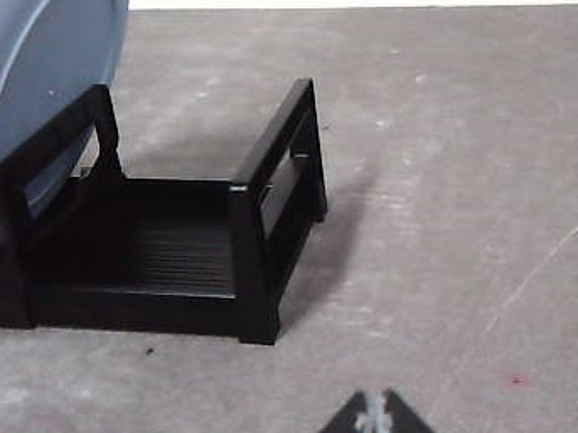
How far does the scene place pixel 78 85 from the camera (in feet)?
1.30

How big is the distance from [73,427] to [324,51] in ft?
1.43

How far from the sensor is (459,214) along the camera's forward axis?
1.344ft

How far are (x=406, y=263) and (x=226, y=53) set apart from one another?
363 millimetres

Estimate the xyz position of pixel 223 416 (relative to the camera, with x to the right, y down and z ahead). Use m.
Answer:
(-0.026, 0.079, 0.300)

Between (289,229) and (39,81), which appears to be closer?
(39,81)

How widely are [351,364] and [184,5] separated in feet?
1.94

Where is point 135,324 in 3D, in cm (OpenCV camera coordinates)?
(-6.9, 4.9, 35.3)

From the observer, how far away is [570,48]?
1.999 feet

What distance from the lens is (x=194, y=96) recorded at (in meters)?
0.60

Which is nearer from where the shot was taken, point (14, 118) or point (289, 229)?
point (14, 118)

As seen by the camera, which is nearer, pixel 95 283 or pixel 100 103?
pixel 95 283

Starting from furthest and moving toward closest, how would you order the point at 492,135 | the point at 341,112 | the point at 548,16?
1. the point at 548,16
2. the point at 341,112
3. the point at 492,135

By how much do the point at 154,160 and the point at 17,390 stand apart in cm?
21.3

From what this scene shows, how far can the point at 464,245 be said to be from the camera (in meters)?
0.38

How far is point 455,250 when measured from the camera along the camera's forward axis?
0.38 meters

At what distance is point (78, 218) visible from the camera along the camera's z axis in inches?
16.29

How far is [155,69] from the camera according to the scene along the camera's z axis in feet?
2.16

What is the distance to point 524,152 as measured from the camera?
46.3 cm

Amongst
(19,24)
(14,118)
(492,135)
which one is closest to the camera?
(19,24)

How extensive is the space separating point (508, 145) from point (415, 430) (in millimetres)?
392

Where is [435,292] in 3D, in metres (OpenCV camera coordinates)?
(0.069, 0.036, 0.352)

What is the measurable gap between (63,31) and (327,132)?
214 mm
